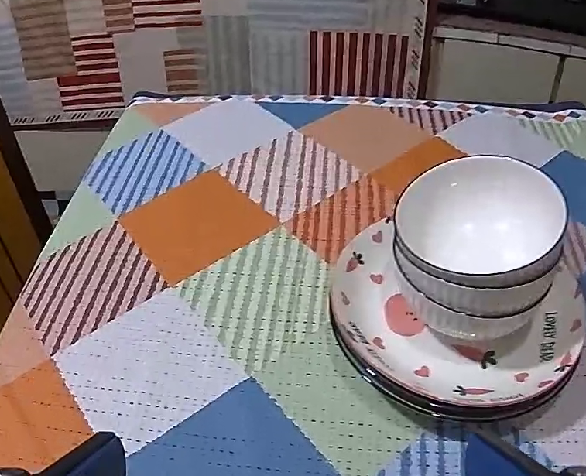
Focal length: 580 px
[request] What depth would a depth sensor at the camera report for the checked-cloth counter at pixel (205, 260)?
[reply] about 51.8 centimetres
